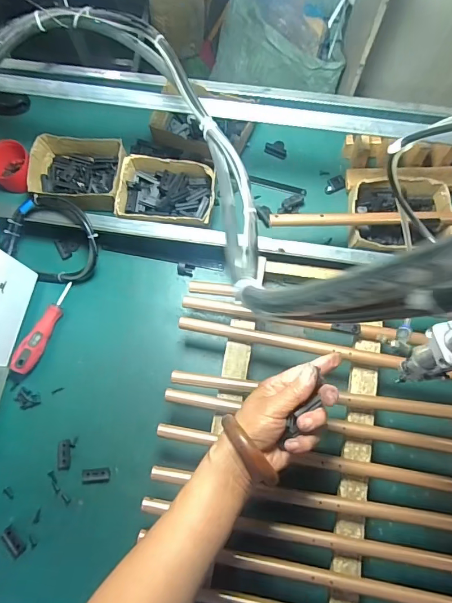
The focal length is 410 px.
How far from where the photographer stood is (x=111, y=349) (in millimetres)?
606

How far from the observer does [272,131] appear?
0.67m

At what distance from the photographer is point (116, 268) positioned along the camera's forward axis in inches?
24.53

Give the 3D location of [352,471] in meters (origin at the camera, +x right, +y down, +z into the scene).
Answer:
(0.147, 0.197, 0.475)

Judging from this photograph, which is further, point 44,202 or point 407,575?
point 44,202

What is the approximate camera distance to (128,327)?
61.1 cm

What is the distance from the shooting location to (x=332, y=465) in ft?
1.56

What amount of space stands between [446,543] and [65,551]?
0.48 meters

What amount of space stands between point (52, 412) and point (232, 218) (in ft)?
1.30

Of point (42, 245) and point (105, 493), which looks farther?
point (42, 245)

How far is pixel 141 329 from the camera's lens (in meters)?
0.61

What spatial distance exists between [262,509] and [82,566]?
0.24 meters

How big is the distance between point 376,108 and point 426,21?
237mm

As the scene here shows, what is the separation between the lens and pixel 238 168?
0.42 metres

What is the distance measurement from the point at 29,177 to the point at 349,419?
0.56m

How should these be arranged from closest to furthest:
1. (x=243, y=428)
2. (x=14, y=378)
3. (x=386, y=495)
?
1. (x=243, y=428)
2. (x=386, y=495)
3. (x=14, y=378)

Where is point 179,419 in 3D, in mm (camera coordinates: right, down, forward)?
(-65, 164, 569)

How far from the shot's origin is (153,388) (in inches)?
22.87

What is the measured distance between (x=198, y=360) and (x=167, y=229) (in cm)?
19.5

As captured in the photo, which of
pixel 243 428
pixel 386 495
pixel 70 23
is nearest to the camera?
pixel 243 428

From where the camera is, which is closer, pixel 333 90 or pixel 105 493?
pixel 105 493

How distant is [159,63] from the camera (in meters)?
0.45

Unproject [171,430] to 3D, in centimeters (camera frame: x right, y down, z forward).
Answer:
(-6.7, 16.0, 50.6)
